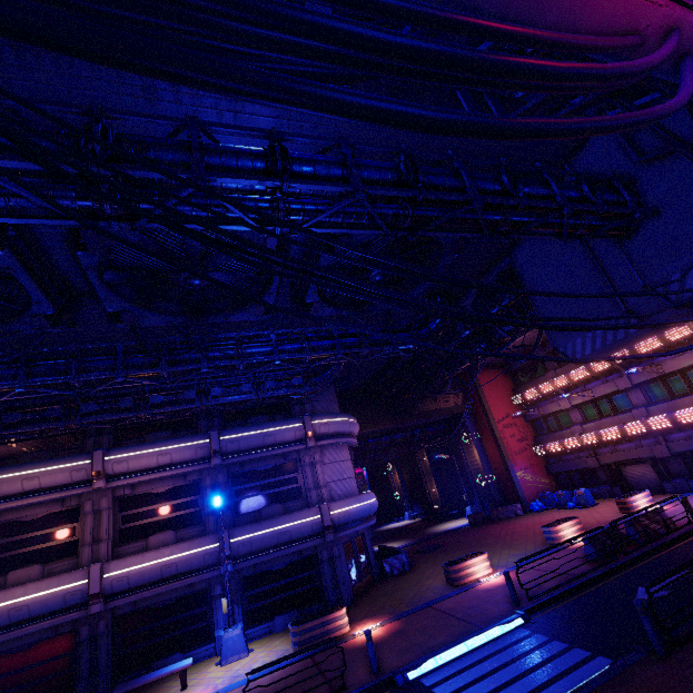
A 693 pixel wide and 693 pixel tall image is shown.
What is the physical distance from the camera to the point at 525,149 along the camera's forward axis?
33.7 feet

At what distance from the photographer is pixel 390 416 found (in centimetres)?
3109

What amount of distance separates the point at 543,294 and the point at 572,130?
0.99 m

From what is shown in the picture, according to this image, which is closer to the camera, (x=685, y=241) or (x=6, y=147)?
(x=6, y=147)

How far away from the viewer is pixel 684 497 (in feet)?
55.0

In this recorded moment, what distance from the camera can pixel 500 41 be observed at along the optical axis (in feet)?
8.19

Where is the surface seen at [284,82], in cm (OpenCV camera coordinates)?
(-24, -103, 140)

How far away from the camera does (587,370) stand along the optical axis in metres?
26.5

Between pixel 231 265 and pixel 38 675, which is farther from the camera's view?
pixel 38 675

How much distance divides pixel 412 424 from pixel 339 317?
64.5 ft

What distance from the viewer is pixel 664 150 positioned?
8.43 metres

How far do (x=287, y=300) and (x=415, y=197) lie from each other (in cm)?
862

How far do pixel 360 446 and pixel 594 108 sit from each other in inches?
1129

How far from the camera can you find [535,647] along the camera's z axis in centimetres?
998

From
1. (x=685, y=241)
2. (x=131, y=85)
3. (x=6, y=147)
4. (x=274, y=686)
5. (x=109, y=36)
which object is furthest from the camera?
(x=274, y=686)

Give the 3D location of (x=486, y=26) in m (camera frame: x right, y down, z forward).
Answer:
(0.93, -2.13, 2.37)

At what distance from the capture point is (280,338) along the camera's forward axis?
1412 cm

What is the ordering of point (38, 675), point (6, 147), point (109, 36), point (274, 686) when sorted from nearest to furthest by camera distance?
point (109, 36) → point (6, 147) → point (274, 686) → point (38, 675)

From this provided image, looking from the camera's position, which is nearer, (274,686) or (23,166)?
(23,166)

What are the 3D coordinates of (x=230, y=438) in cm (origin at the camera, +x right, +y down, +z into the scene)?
(-587, 469, 1808)

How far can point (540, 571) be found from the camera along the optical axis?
50.0ft

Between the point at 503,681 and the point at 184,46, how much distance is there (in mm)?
13322

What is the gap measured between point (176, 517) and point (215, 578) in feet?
11.0
